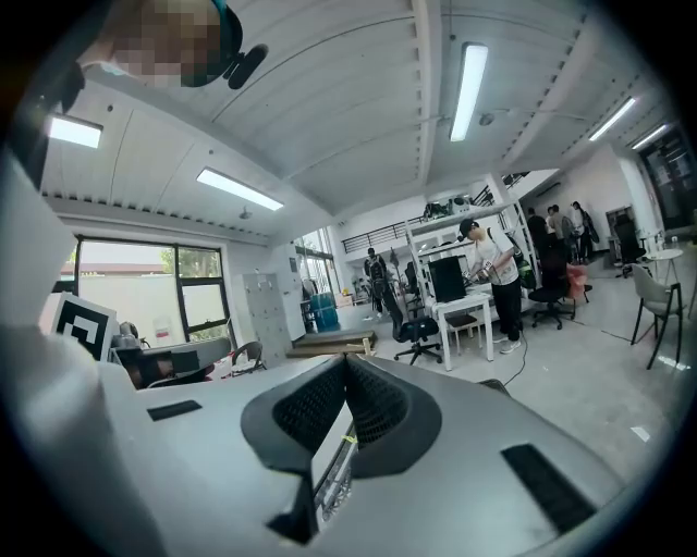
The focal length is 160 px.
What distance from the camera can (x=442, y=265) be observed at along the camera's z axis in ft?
5.45

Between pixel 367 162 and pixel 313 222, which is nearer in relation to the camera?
pixel 367 162

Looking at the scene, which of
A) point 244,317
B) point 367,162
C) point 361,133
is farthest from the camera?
point 244,317

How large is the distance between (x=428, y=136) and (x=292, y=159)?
4.922ft

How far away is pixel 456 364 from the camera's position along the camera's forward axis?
1577mm

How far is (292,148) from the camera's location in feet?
4.66

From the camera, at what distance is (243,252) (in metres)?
2.82

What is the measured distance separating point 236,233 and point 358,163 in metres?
2.45

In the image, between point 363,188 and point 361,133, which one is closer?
point 361,133

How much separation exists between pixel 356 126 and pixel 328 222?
1.79 m

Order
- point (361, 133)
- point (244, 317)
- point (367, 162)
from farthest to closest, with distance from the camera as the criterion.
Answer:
point (244, 317) → point (367, 162) → point (361, 133)

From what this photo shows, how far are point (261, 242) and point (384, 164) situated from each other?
9.017 ft

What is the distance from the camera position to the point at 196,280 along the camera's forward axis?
6.870 ft

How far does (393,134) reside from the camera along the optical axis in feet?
4.69

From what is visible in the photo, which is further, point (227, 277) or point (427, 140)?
point (227, 277)

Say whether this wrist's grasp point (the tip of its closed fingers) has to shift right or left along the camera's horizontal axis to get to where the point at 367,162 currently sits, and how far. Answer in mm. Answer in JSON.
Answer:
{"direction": "right", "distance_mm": 233}

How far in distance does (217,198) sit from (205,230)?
2.591 ft

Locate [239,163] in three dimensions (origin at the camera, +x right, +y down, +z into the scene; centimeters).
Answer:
(-111.5, -113.5, 128.1)

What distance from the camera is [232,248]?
8.542ft

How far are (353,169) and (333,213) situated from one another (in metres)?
1.04

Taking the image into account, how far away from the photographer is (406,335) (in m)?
1.84

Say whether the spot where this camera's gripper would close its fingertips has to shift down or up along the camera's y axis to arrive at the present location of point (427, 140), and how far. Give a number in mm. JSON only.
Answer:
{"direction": "up", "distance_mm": 1527}

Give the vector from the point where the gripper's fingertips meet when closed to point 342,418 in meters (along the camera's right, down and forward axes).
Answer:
(-0.062, 1.311, 1.177)

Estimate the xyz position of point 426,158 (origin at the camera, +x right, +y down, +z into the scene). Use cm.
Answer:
(94.3, -145.2, 166.3)

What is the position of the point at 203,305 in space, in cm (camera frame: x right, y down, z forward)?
(-236.4, 47.2, 211.7)

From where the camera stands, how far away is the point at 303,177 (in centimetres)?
188.3

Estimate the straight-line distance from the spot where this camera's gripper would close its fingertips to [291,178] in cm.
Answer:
230.6
